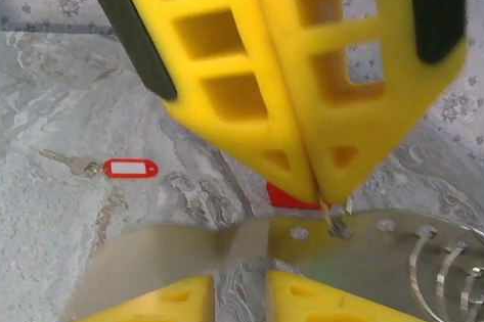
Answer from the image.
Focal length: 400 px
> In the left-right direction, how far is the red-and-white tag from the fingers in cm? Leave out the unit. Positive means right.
-9.8
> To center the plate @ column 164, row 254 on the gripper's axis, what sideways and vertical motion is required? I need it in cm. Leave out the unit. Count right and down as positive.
[-5.5, 13.1]
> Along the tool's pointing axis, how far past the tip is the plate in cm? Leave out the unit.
16.5
